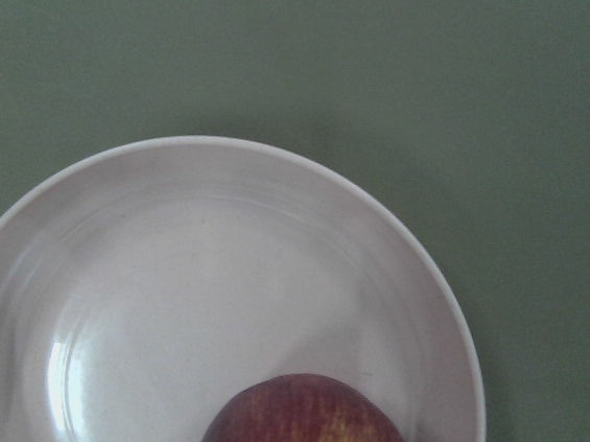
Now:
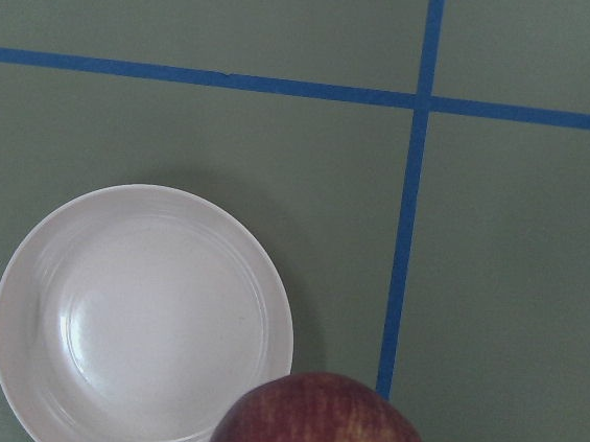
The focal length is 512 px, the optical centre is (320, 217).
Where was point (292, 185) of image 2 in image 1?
[458, 138]
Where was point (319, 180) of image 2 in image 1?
[505, 128]
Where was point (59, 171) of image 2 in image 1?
[44, 122]
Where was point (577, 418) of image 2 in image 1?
out of view
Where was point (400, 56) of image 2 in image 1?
out of view
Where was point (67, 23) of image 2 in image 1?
out of view
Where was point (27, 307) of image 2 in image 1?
out of view
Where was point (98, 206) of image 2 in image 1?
[113, 178]
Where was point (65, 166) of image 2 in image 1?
[54, 113]
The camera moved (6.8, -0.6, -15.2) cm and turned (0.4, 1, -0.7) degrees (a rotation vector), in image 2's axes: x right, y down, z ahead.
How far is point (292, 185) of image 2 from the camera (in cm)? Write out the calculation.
In image 1: (458, 138)
Lens distortion: small
With the camera's turn undone = (458, 138) rotated by (-0.4, -1, 0.7) degrees = (449, 144)
Shift in x = 449 - 292 = 157 px
Pixels from centre = 449 - 320 = 129 px
Depth = (focal length · move right - pixels from centre · move ahead) / shift = (512 · 6.8 - 129 · (-15.2)) / 157 = (3481.6 - (-1960.8)) / 157 = 5442.4 / 157 = 34.7 cm
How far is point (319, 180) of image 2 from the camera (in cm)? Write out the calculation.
In image 1: (505, 128)
Lens distortion: small
With the camera's turn undone = (505, 128) rotated by (-0.4, -1, 0.7) degrees = (496, 134)
Shift in x = 496 - 319 = 177 px
Pixels from centre = 496 - 320 = 176 px
Depth = (focal length · move right - pixels from centre · move ahead) / shift = (512 · 6.8 - 176 · (-15.2)) / 177 = (3481.6 - (-2675.2)) / 177 = 6156.8 / 177 = 34.8 cm
